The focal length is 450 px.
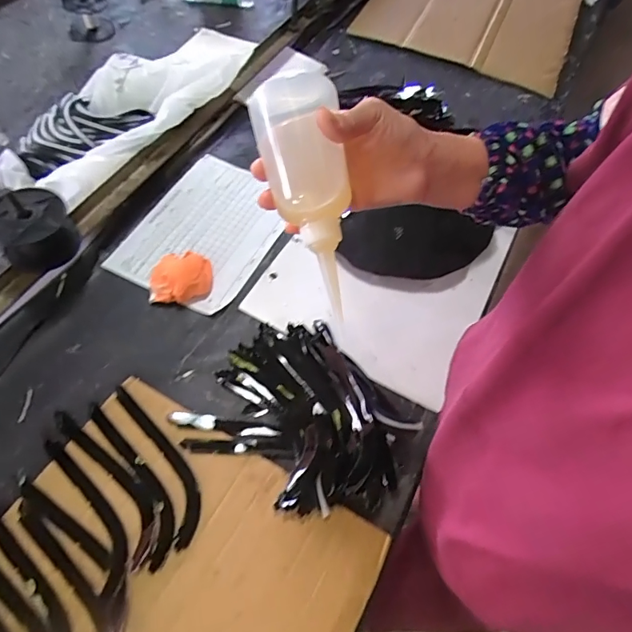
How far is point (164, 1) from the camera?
4.079 feet

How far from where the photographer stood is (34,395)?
0.582 m

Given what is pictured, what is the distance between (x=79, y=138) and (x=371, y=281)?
0.580m

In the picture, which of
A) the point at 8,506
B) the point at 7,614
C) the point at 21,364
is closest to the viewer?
the point at 7,614

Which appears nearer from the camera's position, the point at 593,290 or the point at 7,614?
the point at 593,290

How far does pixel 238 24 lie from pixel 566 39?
2.658 feet

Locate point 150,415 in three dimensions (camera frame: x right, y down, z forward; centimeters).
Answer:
(-21.4, 12.9, 58.2)

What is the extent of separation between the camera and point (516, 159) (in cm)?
35.9

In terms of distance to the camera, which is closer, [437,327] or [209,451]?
[209,451]

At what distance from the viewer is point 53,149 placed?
30.88 inches

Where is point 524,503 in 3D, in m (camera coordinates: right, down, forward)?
(0.172, 0.155, 0.372)

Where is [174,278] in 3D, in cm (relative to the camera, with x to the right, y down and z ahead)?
(-20.3, -5.4, 64.4)

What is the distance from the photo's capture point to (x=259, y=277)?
69.6 centimetres

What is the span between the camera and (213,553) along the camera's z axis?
1.631ft

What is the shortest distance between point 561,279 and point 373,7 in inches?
42.54

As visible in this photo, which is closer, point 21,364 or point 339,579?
point 339,579

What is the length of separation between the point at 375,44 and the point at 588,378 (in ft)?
3.266

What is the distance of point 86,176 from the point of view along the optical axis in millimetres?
686

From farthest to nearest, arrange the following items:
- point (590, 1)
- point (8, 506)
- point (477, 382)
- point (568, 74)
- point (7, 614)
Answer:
1. point (590, 1)
2. point (568, 74)
3. point (8, 506)
4. point (7, 614)
5. point (477, 382)

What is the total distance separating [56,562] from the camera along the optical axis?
1.599 feet

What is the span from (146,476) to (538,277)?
46.9 centimetres

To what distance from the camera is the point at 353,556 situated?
50.7cm

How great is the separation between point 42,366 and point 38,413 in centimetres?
6.6
